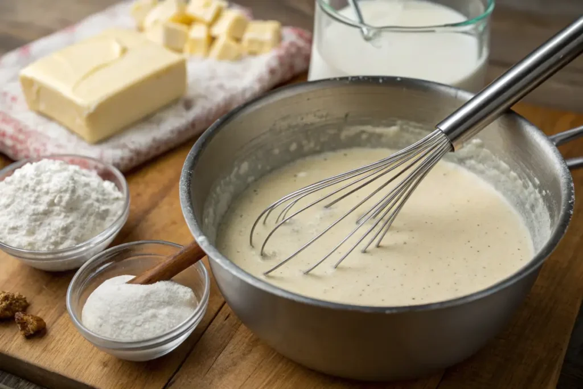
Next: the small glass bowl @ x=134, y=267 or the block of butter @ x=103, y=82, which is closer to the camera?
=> The small glass bowl.
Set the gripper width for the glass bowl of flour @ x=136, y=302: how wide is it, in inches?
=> 2.9in.
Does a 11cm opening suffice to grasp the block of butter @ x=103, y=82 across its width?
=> Yes.
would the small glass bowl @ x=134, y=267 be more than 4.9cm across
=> Yes.
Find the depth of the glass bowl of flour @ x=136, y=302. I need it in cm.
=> 54.5cm.
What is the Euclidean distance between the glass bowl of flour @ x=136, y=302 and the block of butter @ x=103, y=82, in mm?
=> 209mm.
